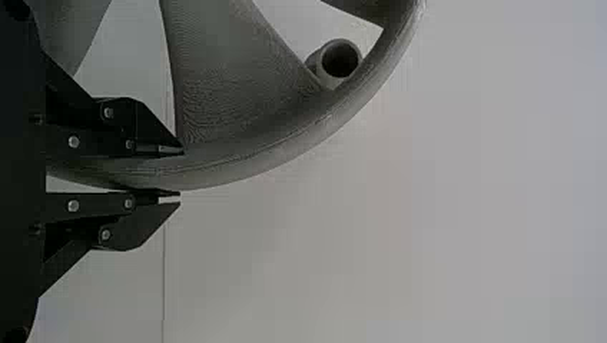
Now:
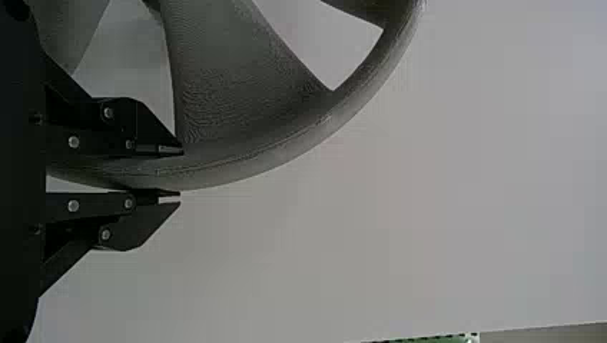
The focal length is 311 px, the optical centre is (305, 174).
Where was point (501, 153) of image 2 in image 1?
[574, 198]
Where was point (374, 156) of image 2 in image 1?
[465, 201]
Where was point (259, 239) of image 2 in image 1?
[376, 267]
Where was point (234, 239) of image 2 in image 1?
[356, 267]
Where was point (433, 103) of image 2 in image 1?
[513, 157]
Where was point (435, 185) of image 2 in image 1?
[517, 224]
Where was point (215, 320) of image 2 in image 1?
[342, 330]
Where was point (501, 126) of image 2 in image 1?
[574, 175]
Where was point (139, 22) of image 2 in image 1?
hidden
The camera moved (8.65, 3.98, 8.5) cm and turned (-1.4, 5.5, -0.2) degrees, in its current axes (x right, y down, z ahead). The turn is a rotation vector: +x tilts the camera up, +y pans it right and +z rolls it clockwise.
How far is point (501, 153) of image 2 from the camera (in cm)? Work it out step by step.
In image 1: (574, 198)
Lens distortion: small
Without the rotation = (574, 198) rotated by (1.4, -5.5, 0.2) degrees = (525, 190)
Parallax in y = 190 - 153 = 37 px
Pixels from centre = 190 - 174 = 16 px
Depth = (focal length * move down - pixels from centre * move ahead) / parallax = (311 * 3.98 - 16 * 8.5) / 37 = (1237.78 - 136) / 37 = 1101.78 / 37 = 29.8 cm
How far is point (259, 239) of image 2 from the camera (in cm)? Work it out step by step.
In image 1: (376, 267)
Lens distortion: small
Without the rotation = (376, 267) rotated by (1.4, -5.5, 0.2) degrees = (344, 257)
Parallax in x = 344 - 259 = 85 px
Pixels from centre = 344 - 305 = 39 px
Depth = (focal length * move right - pixels from centre * move ahead) / parallax = (311 * 8.65 - 39 * 8.5) / 85 = (2690.15 - 331.5) / 85 = 2358.65 / 85 = 27.7 cm
